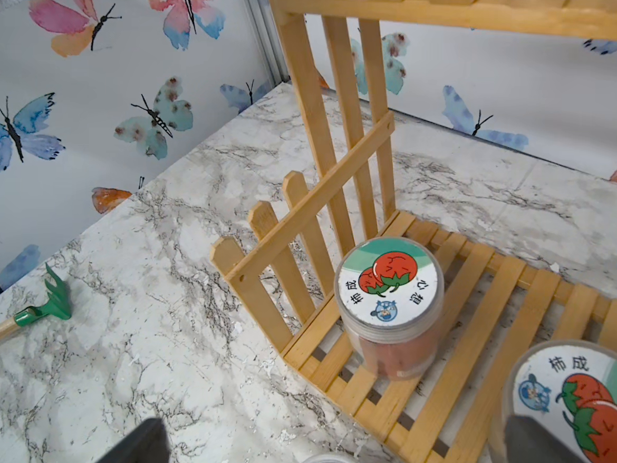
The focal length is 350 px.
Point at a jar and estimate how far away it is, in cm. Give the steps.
Pixel: (390, 279)
Edges: (383, 377), (392, 237)
Apparent span = sqrt((392 - 383)**2 + (377 - 237)**2) = 140 px
Physical span ~ 11.0 cm
Distance = focal length * physical span / apparent span = 350 * 11.0 / 140 = 27.5 cm
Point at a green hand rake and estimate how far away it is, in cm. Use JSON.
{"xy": [59, 306], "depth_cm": 44.9}
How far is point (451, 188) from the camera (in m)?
0.461
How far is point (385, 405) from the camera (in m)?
0.299
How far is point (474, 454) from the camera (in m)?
0.266
